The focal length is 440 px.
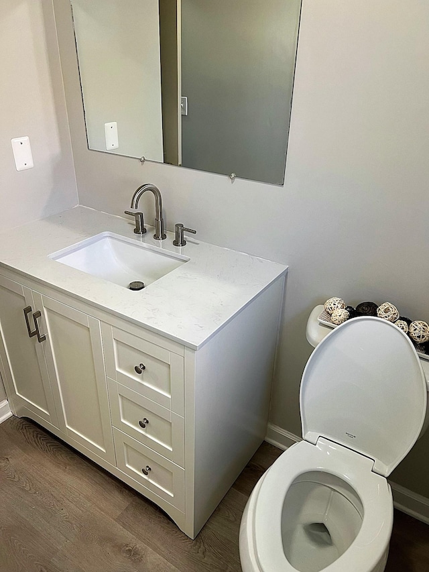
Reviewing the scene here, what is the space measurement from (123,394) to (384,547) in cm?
83

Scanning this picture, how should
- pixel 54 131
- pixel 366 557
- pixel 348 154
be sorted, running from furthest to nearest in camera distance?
pixel 54 131
pixel 348 154
pixel 366 557

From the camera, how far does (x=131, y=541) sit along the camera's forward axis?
149 cm

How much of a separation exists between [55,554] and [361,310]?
1.28 metres

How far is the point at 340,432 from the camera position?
4.22 ft

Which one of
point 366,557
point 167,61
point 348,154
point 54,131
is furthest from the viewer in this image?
point 54,131

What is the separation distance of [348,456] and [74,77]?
65.3 inches

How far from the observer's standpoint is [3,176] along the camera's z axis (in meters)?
1.63

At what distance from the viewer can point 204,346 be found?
1155mm

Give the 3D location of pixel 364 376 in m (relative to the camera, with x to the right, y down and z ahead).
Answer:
(0.42, 0.25, 1.22)

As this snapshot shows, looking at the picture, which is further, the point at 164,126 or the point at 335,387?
the point at 164,126

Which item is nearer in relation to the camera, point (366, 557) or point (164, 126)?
point (366, 557)

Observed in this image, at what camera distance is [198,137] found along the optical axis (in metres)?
1.51

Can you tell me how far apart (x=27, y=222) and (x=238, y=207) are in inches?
34.7

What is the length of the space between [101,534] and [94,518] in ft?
0.23

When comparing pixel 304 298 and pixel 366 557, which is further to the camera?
pixel 304 298

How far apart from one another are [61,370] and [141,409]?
1.28 feet

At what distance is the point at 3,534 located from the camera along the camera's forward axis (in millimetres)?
1513

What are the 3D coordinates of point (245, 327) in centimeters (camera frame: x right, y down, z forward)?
(10, 13, 136)

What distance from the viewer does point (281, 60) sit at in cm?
126

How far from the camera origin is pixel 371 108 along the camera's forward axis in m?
1.17

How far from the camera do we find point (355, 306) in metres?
1.41

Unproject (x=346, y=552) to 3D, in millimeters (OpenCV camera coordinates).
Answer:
(310, 624, 1019)
